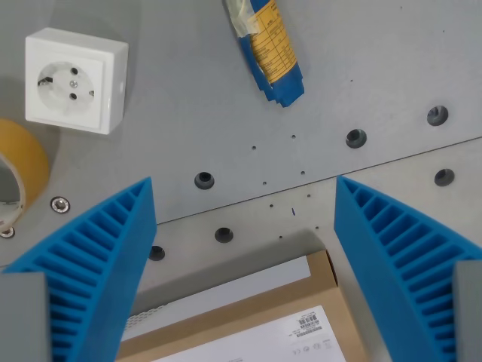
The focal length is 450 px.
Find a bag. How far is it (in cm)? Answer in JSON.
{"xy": [269, 49], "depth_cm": 33.6}
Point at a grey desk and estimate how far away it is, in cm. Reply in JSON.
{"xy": [188, 106], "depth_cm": 38.7}
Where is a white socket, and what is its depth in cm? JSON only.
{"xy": [74, 79], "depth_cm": 34.2}
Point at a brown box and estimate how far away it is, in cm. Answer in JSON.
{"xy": [300, 307], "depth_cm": 39.9}
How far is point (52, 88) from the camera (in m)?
0.343
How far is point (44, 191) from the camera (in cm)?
41.9
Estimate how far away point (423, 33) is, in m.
0.365
